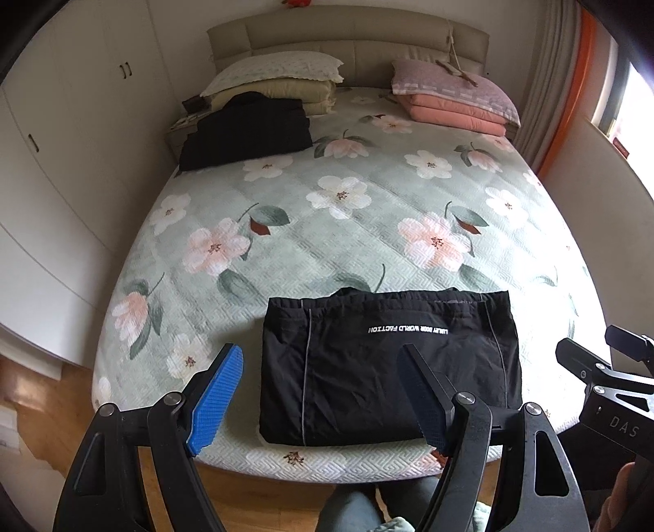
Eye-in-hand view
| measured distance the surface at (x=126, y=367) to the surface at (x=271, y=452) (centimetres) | 47.5 |
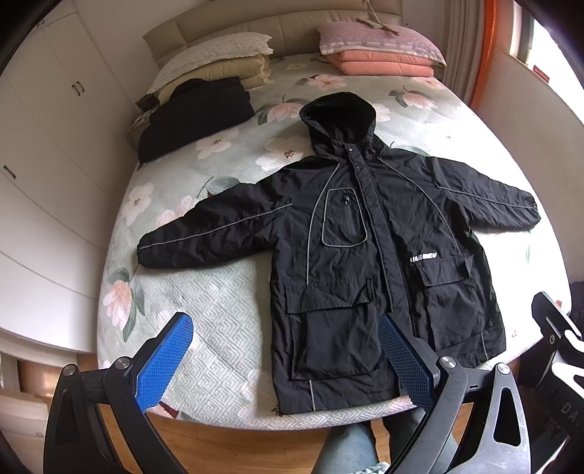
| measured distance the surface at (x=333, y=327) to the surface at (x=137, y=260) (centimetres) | 57.3 |
